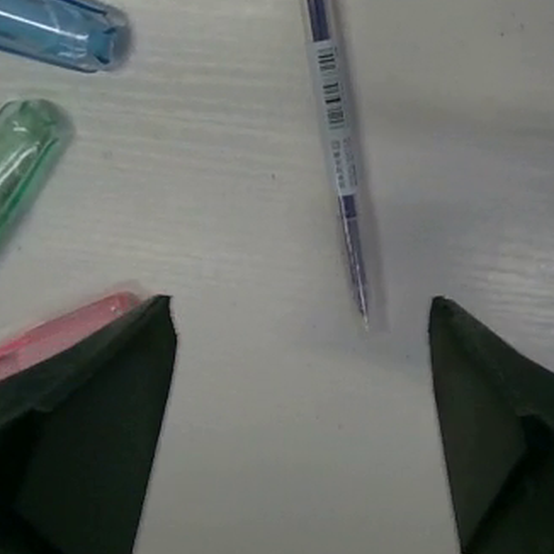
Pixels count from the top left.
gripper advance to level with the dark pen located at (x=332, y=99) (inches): 3.3
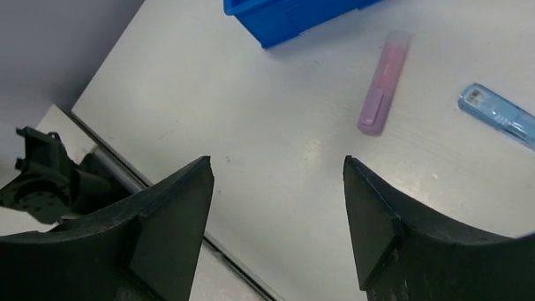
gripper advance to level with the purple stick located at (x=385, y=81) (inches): 7.0
